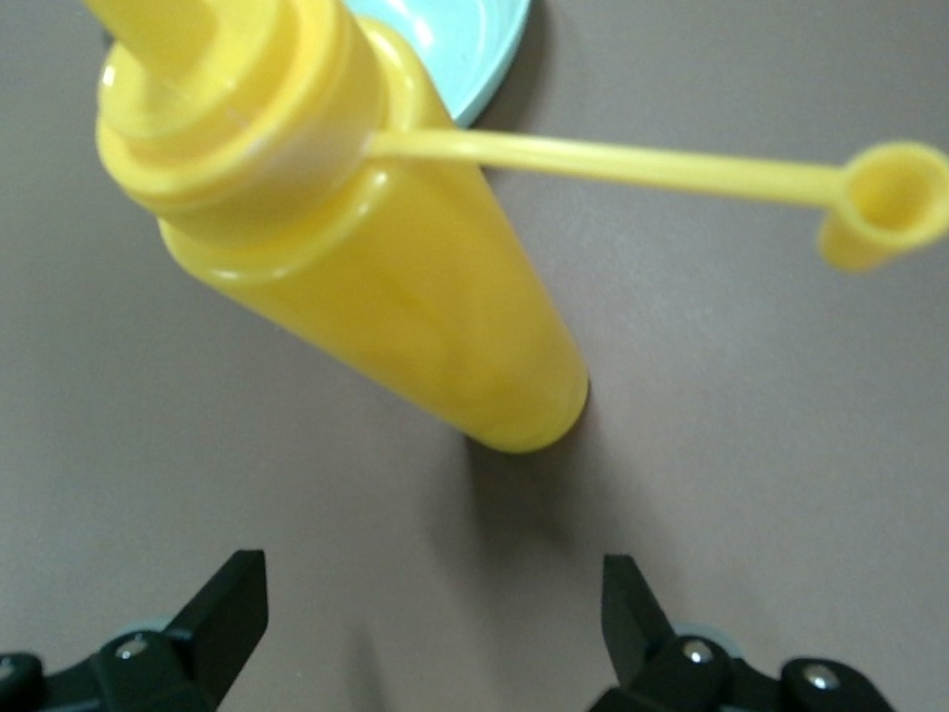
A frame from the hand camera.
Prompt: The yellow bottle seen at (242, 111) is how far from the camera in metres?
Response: 0.064

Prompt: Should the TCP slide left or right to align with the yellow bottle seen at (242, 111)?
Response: left

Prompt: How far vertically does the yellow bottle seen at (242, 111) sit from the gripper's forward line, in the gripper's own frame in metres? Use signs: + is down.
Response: -0.099

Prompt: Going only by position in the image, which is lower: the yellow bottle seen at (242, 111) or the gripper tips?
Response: the gripper tips

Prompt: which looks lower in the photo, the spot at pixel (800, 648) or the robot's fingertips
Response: the spot at pixel (800, 648)

